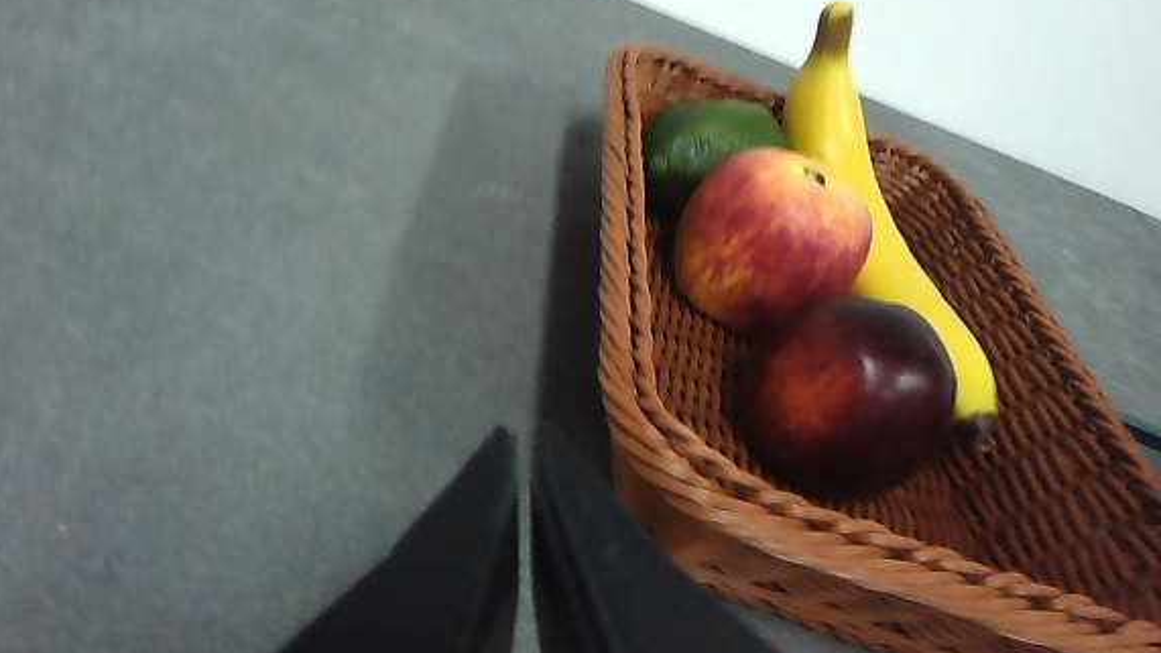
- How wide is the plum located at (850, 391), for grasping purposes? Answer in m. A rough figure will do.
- 0.07 m
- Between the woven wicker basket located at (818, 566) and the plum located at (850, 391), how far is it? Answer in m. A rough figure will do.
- 0.07 m
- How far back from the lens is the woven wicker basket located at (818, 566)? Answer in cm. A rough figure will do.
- 22 cm
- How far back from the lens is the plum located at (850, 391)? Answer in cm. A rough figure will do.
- 28 cm
